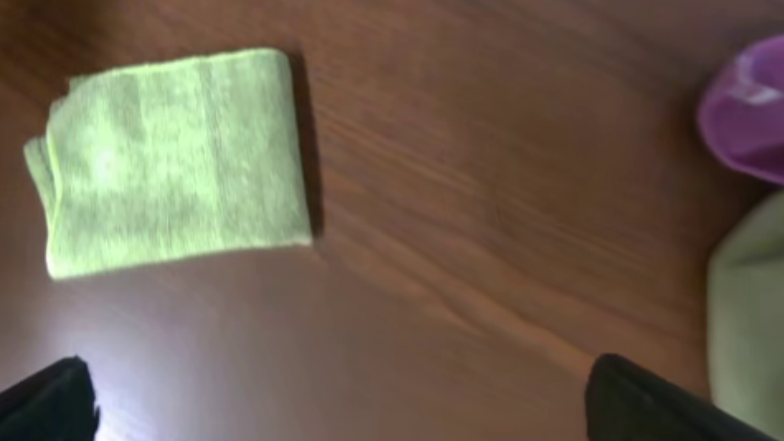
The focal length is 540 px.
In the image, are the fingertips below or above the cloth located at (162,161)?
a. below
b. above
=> a. below
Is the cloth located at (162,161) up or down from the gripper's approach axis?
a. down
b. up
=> a. down
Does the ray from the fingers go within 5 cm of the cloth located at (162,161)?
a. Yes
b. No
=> b. No
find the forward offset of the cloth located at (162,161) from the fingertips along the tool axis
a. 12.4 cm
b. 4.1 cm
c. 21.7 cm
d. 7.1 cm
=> c. 21.7 cm
